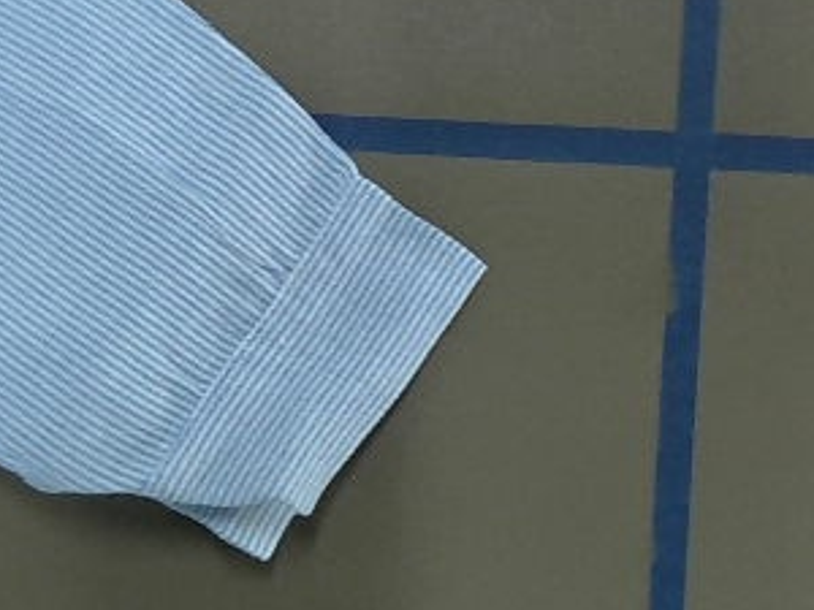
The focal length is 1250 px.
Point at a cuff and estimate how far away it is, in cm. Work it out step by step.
Location: (381, 283)
Opposite edges: (211, 528), (423, 222)
Size in pixels = √((423 - 211)² + (528 - 222)²) = 372 px
True size ≈ 10.2 cm
Depth = focal length · true size / size in pixels = 1250 · 10.2 / 372 = 34.3 cm
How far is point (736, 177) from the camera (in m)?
0.345
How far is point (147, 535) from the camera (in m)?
0.352
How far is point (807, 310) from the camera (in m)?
0.343
